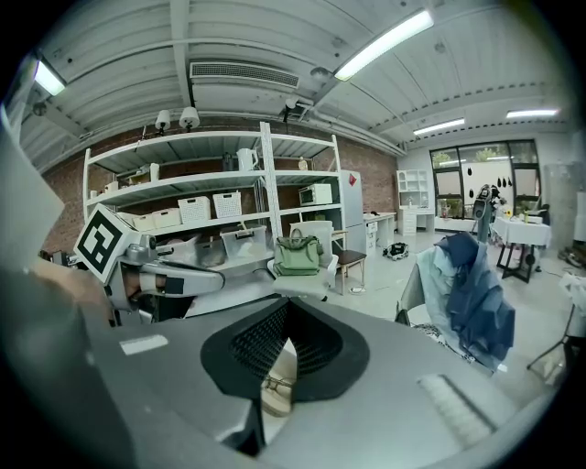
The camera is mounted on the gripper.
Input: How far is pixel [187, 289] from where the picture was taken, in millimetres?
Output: 132
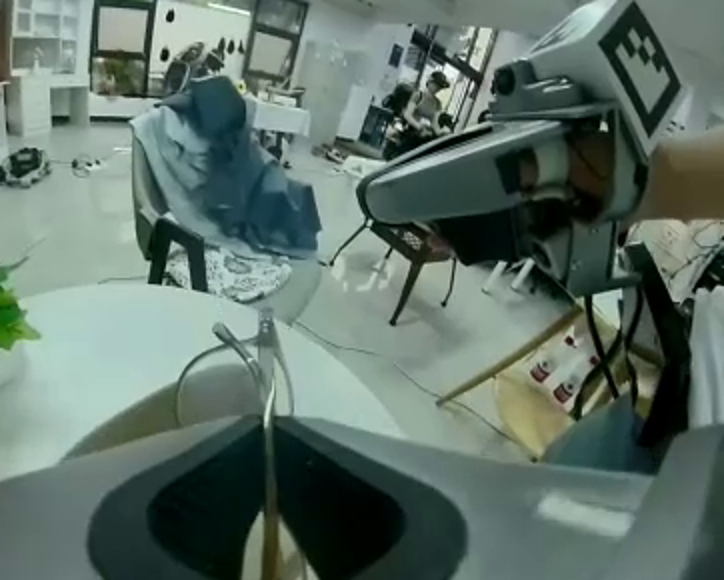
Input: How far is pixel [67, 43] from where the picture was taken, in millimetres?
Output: 1756
